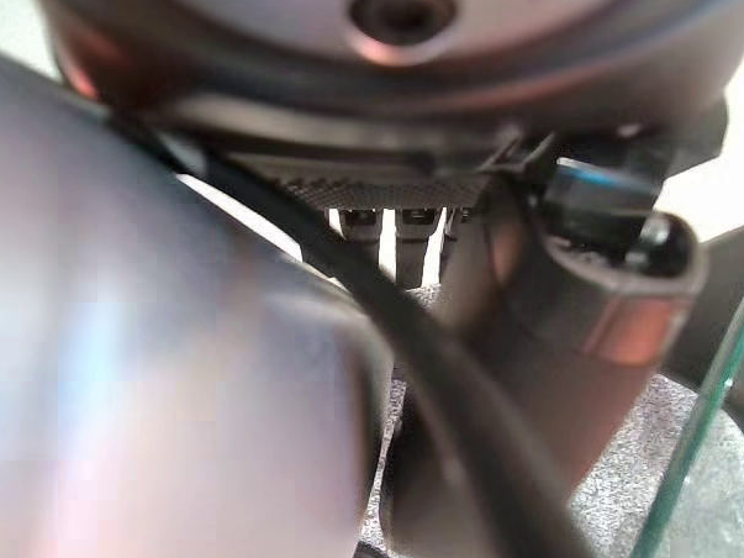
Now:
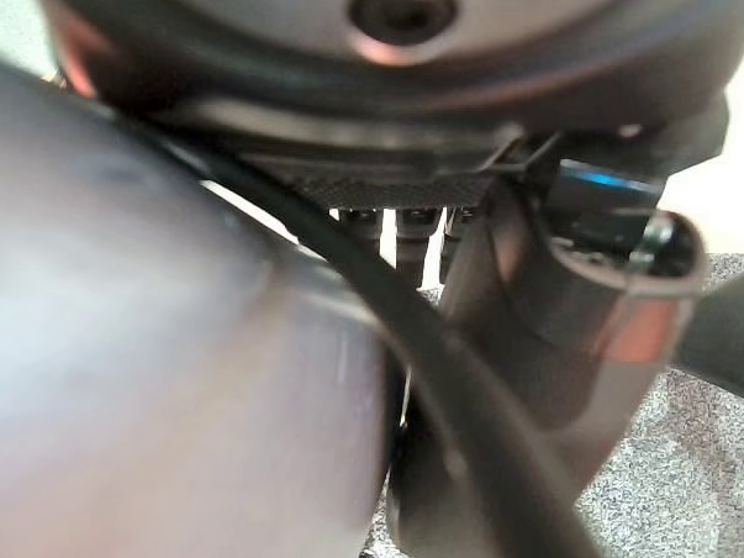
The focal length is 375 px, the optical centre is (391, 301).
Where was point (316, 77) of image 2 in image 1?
on the gripper
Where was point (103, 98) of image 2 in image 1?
on the gripper
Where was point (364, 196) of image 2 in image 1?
on the gripper
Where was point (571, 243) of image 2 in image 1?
on the gripper
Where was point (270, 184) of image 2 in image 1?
on the gripper
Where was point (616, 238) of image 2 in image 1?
on the gripper
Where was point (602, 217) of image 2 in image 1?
on the gripper
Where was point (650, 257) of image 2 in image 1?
on the gripper
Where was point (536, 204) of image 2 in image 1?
on the gripper
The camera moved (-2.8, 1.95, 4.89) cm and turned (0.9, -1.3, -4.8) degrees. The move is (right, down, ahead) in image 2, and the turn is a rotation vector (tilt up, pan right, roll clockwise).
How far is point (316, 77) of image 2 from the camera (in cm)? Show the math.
Match in image 1: it moves with the camera, so can't triangulate
Depth ≈ 4.9 cm
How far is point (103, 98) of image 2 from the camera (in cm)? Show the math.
Match in image 1: it moves with the camera, so can't triangulate
Depth ≈ 5.4 cm
